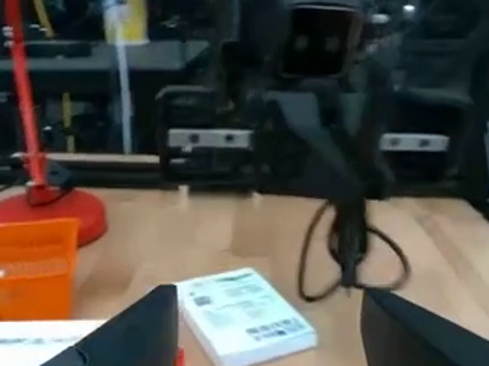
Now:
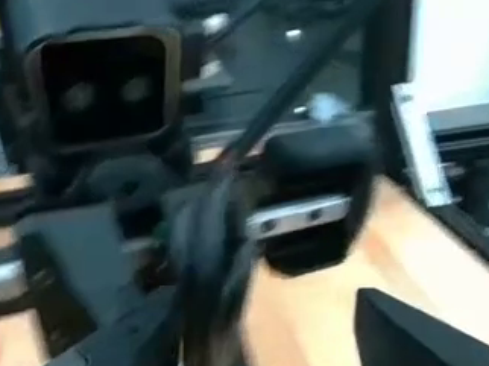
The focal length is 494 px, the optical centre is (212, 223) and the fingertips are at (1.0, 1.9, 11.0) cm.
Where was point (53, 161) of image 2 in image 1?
[277, 80]
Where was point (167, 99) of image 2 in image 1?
[348, 55]
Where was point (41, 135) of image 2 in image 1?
[275, 65]
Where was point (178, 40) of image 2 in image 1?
[362, 21]
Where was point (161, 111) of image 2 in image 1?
[342, 61]
